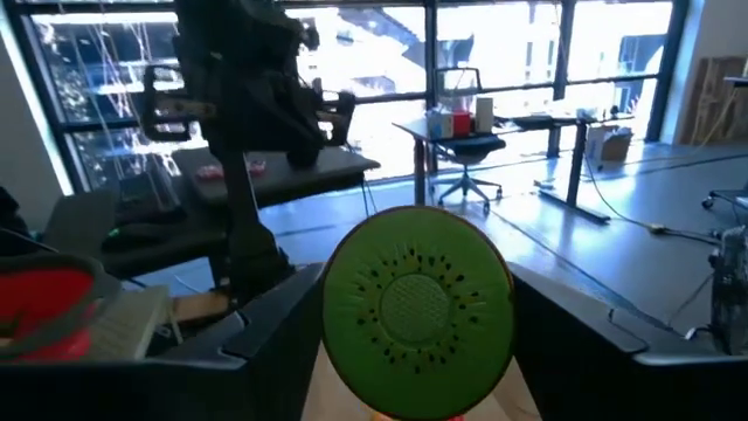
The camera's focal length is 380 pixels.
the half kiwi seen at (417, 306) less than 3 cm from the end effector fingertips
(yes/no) Yes
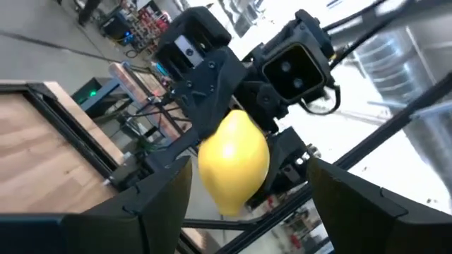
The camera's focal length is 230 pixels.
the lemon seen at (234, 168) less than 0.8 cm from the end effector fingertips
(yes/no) No
